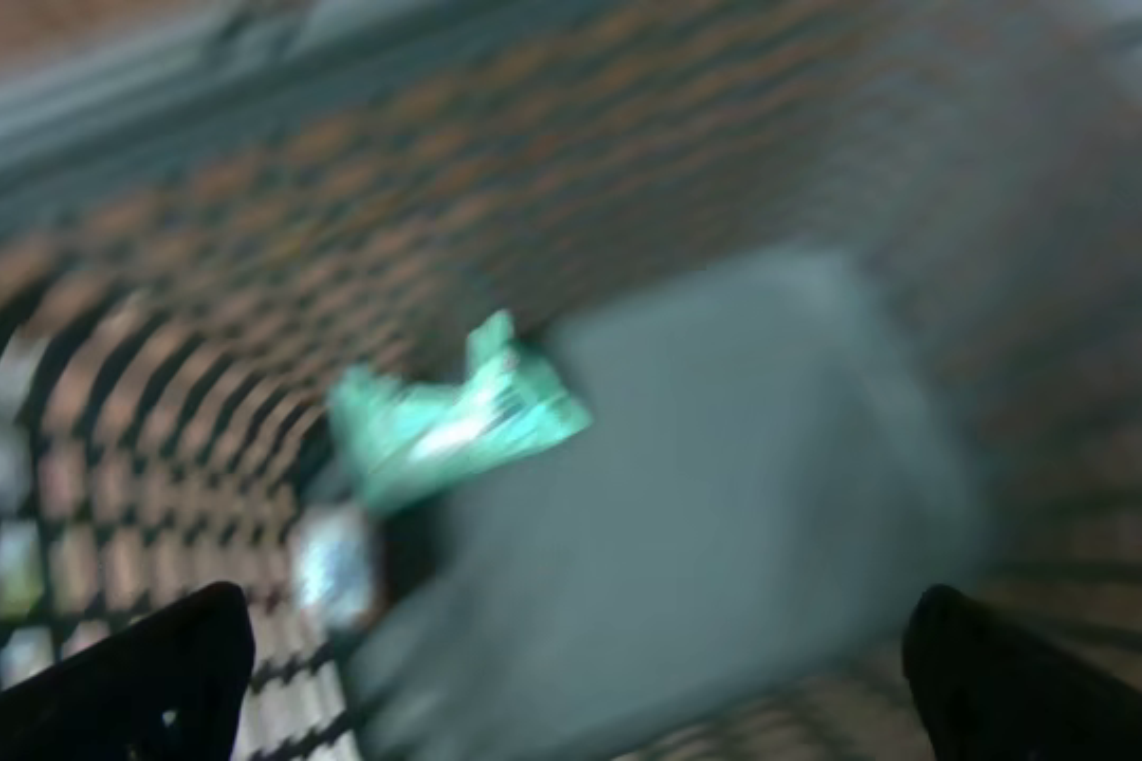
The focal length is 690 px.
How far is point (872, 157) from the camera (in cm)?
33.0
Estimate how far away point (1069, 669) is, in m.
0.068
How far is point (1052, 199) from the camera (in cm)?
25.2
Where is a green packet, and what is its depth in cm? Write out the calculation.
Position in the image: (428, 434)
Endpoints: (342, 452), (551, 366)
Size in the image = √((551 - 342)² + (452 - 366)²) = 226 px
True size ≈ 13.1 cm
Depth = focal length × true size / size in the image = 690 × 13.1 / 226 = 40.0 cm
